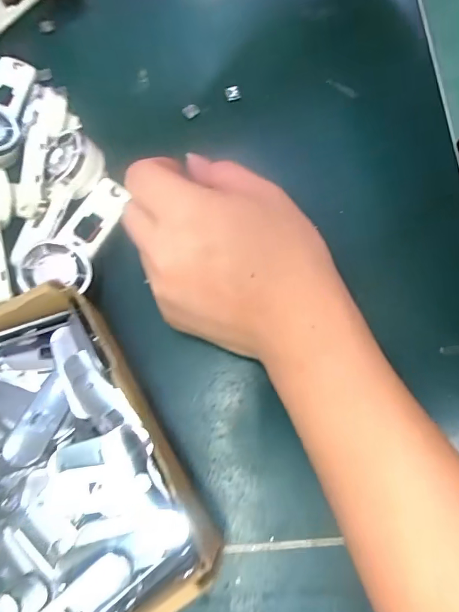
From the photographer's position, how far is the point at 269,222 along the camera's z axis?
0.23 meters

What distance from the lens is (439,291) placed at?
0.27 metres

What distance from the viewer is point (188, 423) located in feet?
0.85

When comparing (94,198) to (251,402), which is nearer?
(251,402)

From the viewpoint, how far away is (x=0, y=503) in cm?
21.8

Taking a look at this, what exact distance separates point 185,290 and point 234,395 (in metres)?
0.08

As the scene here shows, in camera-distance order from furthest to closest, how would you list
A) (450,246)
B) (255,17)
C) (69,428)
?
(255,17) → (450,246) → (69,428)

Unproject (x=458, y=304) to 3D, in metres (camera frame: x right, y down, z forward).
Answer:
(0.145, -0.001, 0.264)

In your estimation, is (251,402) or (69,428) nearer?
(69,428)

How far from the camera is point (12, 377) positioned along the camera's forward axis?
8.98 inches

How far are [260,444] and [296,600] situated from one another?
0.273 feet

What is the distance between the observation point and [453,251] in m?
0.27

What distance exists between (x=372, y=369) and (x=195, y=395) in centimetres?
11.3

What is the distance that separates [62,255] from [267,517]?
0.645ft

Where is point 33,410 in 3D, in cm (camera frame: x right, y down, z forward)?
(-10.0, 5.4, 22.3)

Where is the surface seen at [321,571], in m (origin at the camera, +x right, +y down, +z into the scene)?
(0.051, 0.145, 0.225)

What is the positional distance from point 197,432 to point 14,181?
0.21m

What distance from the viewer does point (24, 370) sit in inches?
9.05

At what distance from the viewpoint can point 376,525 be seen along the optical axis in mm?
186

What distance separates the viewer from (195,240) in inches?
8.44

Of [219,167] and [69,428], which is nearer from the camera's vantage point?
[69,428]

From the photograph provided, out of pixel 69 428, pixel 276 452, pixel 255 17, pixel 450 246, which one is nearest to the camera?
pixel 69 428
